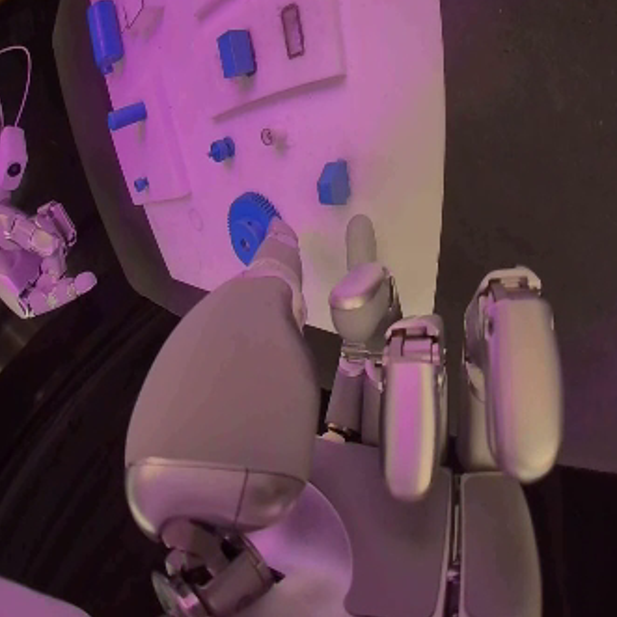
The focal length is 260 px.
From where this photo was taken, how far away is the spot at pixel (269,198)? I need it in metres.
The spot at pixel (269,198) sits about 0.189 metres away.
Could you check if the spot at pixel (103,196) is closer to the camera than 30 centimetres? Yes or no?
No
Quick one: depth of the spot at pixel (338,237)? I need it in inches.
About 6.9 inches.
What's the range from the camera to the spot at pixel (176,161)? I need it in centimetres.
The depth is 21.7 centimetres.
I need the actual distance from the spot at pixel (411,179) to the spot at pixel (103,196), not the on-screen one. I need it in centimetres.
Just about 60.4 centimetres.
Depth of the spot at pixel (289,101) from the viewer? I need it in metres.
Roughly 0.139 metres from the viewpoint.
